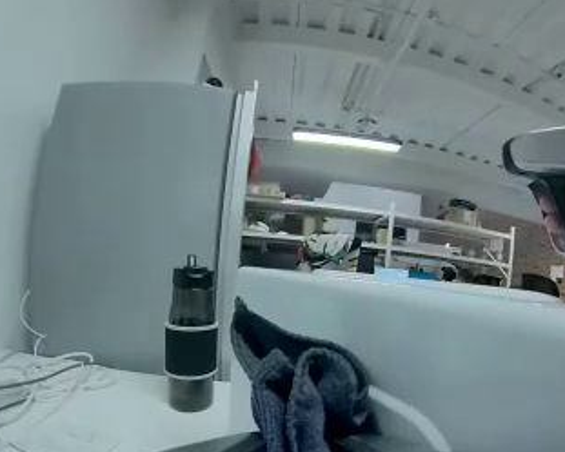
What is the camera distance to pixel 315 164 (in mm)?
3865

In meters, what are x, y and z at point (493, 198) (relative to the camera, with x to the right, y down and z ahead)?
(3.286, -0.602, 3.801)

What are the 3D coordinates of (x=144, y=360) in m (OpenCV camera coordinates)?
(-0.351, 0.316, 0.587)

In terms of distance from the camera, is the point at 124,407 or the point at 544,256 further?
the point at 544,256

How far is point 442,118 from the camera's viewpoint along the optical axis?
2.935 metres

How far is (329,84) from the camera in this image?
2773mm

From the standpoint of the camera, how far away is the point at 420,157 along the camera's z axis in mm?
3605

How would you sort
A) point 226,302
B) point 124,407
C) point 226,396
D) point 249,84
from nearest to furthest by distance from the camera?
point 124,407 < point 226,396 < point 226,302 < point 249,84

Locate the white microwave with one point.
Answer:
(531, 376)

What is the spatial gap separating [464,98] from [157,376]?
331.1 centimetres

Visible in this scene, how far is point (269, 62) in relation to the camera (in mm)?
2549

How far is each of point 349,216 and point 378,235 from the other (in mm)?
473

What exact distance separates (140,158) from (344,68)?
7.897 feet

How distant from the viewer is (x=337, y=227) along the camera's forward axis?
3.918 meters

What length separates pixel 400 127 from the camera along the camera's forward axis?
335.6cm

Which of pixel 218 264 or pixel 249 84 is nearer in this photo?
pixel 218 264

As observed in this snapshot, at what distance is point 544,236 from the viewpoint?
4.014m

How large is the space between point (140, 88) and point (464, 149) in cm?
397.7
